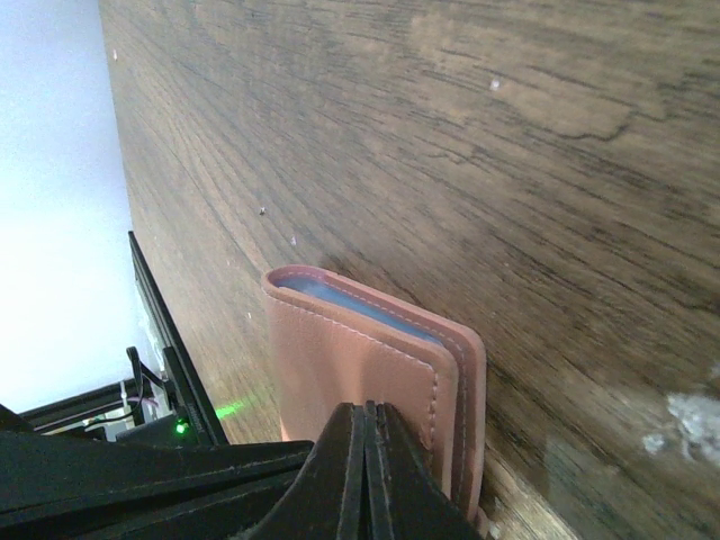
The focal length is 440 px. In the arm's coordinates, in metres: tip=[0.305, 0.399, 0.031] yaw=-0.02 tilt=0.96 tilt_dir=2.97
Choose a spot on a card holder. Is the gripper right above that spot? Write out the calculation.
Card holder: pixel (349, 342)
Spot straight below the gripper: (429, 399)
Offset right in the image ≈ -0.009 m
Offset up in the image ≈ 0.016 m
Image right, in the arm's axes = (cos(yaw), sin(yaw)) = (cos(-0.02), sin(-0.02)) = (1.000, -0.020)
Image up, in the arm's axes = (-sin(yaw), cos(yaw)) = (0.020, 1.000)
Move = offset right × image right + offset up × image up = -0.009 × (1.000, -0.020) + 0.016 × (0.020, 1.000) = (-0.009, 0.016) m
Goal = tip + move = (0.305, 0.399) + (-0.009, 0.016) = (0.296, 0.415) m
Distance to move = √((-0.009)² + 0.016²) = 0.018 m
Lined up (within 0.02 m)? 0.018 < 0.02, so yes
